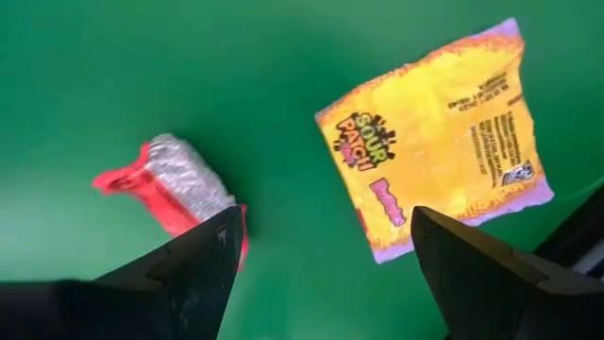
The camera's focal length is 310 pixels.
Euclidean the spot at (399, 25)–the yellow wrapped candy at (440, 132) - 4.3 cm
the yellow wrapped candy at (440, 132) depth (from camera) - 11.9 cm
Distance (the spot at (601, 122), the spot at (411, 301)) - 11.1 cm
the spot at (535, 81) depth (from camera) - 11.7 cm
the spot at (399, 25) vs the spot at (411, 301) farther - The spot at (411, 301)
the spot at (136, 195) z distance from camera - 11.9 cm
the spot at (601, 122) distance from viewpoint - 12.1 cm
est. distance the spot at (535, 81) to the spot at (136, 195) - 16.1 cm
